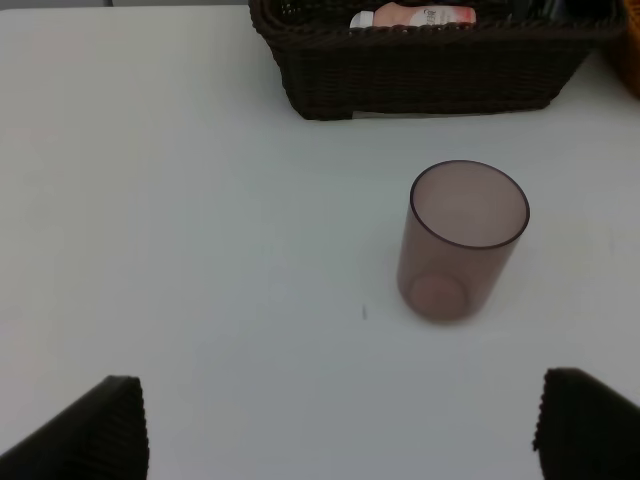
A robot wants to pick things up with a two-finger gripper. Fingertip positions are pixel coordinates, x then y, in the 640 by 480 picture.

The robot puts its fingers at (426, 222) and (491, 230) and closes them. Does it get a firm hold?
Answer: No

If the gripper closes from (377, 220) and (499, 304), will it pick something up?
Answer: Yes

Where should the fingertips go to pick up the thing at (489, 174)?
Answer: [[388, 209], [532, 257]]

